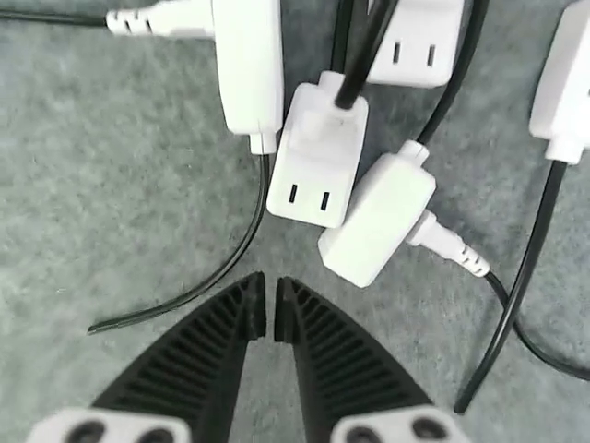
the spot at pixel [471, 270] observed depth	18 cm.
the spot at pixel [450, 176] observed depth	18 cm.
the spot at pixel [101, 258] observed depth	19 cm.
